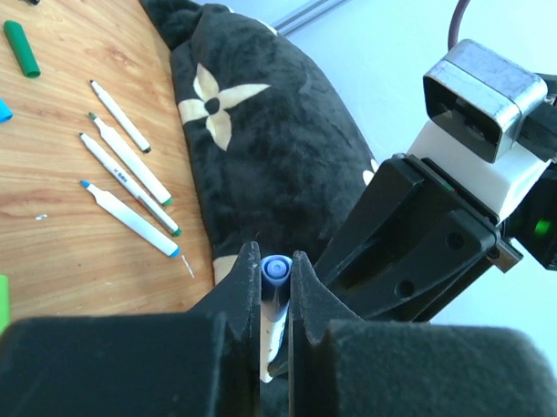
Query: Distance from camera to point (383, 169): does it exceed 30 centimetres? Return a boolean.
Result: false
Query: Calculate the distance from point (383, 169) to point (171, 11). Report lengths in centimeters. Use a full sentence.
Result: The distance separating point (383, 169) and point (171, 11) is roughly 51.0 centimetres.
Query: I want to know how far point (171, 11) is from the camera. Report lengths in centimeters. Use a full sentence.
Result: The distance from the camera to point (171, 11) is 54.6 centimetres.
